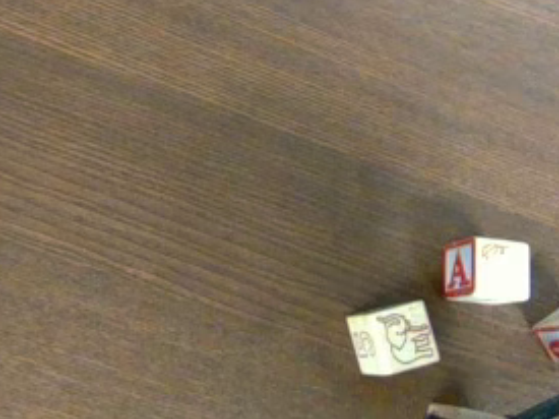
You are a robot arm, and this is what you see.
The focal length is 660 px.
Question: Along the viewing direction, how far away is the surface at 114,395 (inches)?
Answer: 12.3

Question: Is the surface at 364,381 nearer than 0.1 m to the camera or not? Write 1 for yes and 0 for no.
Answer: 0

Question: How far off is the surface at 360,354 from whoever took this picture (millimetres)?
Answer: 350

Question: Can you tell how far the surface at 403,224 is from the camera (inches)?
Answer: 15.0

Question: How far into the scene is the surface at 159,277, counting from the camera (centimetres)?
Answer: 33.2

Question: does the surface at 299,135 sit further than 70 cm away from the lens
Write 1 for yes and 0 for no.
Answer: 0

